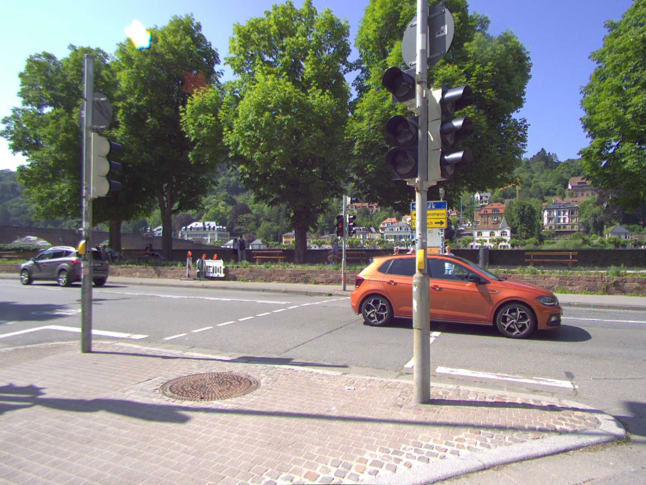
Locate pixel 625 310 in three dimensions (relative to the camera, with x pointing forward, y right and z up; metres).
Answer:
(9.74, 7.57, -1.64)

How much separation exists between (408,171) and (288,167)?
17807 millimetres

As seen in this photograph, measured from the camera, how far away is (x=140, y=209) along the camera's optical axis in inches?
1448

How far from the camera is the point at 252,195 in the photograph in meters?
27.7

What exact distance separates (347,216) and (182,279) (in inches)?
368

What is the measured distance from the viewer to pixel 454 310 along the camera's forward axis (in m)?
7.33

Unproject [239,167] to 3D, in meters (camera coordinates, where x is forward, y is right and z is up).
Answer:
(21.18, -4.39, 3.81)

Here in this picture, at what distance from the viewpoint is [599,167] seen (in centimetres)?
2368

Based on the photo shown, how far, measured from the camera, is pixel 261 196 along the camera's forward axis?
25.0m

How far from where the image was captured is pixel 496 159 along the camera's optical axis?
751 inches

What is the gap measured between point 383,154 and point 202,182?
29.0 metres

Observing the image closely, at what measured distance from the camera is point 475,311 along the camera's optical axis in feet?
23.5

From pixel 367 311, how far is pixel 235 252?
23670 millimetres

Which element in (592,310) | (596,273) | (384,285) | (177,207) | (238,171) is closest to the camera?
(384,285)

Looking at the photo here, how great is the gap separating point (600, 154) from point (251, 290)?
2162 cm

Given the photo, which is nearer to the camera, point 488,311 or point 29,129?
point 488,311

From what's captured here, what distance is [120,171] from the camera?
97.9ft

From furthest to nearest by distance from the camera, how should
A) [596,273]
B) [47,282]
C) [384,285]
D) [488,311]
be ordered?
1. [47,282]
2. [596,273]
3. [384,285]
4. [488,311]

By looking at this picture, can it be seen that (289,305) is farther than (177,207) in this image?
No

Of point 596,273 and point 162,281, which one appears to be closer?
point 596,273

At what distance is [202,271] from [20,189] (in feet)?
65.6

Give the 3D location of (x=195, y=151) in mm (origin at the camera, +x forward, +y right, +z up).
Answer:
(27585, -8740, 5987)

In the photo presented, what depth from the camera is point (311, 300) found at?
459 inches
